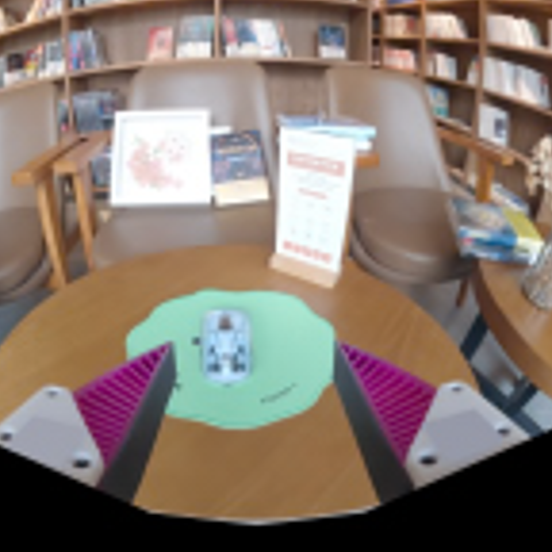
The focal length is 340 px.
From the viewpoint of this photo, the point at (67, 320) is 397 millimeters away.
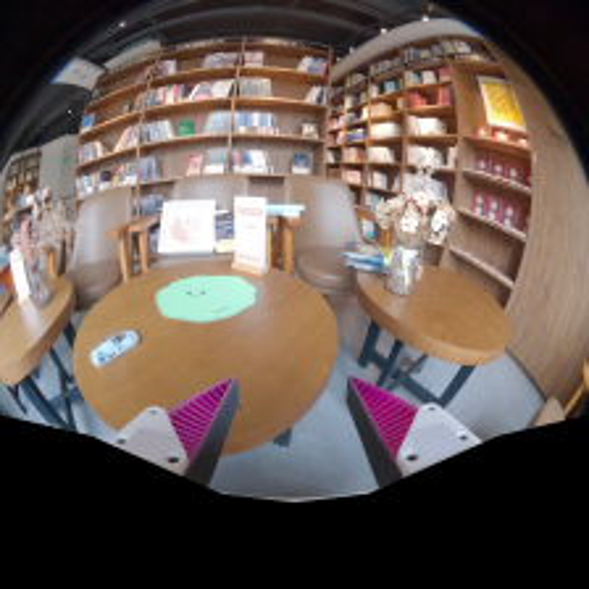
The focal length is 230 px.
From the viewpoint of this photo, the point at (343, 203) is 1330 millimeters away.
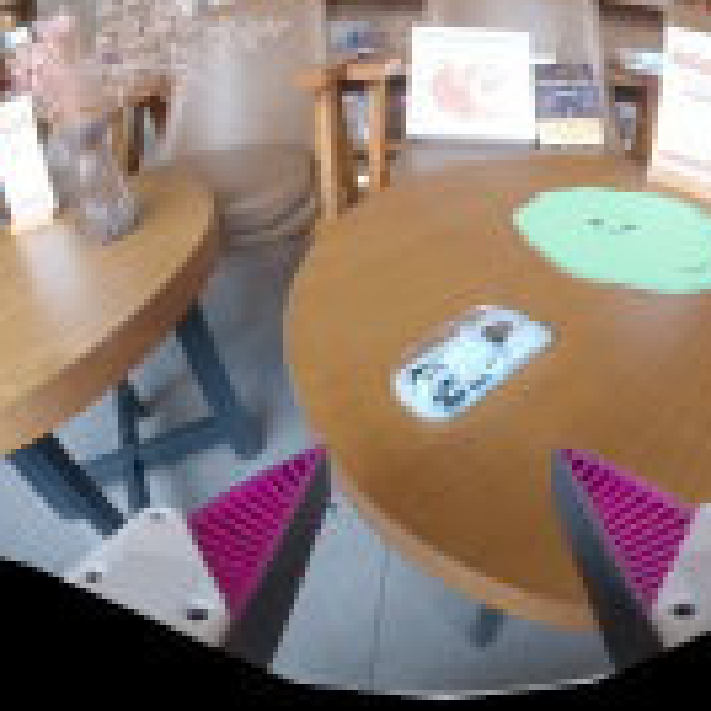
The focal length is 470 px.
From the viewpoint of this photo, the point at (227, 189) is 873 millimeters away.
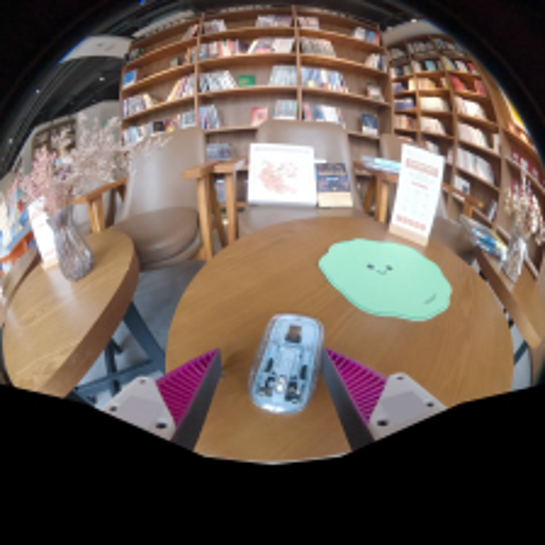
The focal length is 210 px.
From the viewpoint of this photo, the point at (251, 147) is 832 millimeters away.
